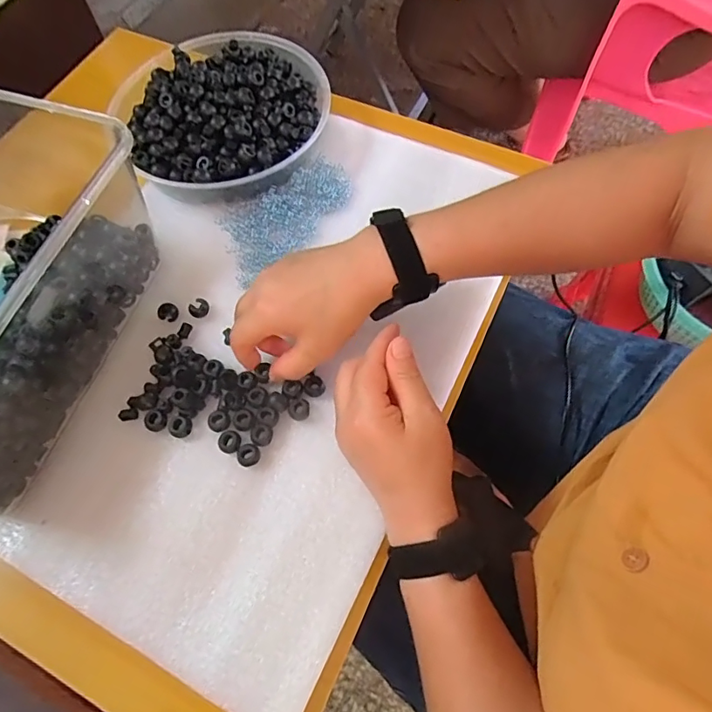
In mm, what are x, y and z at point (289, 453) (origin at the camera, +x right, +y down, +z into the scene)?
(-54, 78, 395)

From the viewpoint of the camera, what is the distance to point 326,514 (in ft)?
1.227

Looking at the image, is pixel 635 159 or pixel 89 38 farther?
pixel 89 38

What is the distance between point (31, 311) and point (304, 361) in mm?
185

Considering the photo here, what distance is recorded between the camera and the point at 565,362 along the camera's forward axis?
0.472 meters

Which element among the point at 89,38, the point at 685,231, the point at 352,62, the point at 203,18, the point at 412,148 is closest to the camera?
the point at 685,231

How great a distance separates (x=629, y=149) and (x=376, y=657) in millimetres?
437

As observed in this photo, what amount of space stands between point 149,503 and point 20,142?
0.451m

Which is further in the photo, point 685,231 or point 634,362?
point 634,362

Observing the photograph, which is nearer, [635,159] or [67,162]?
[635,159]

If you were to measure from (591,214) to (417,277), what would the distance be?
12.4cm

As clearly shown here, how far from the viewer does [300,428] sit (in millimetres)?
402

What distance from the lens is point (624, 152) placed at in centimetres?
32.5

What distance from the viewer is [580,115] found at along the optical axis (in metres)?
1.121

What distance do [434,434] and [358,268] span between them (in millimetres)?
128

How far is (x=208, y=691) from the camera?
1.080ft

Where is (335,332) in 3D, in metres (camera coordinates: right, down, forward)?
(-0.015, -0.017, 0.362)

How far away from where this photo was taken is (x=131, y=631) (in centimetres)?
34.5

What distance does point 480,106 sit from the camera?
2.958 feet

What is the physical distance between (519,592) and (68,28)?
1280mm

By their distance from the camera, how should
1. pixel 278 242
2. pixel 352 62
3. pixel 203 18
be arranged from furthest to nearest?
pixel 203 18, pixel 352 62, pixel 278 242

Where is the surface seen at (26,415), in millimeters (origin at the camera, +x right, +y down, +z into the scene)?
(-235, 43, 350)

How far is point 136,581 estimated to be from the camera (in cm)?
35.6
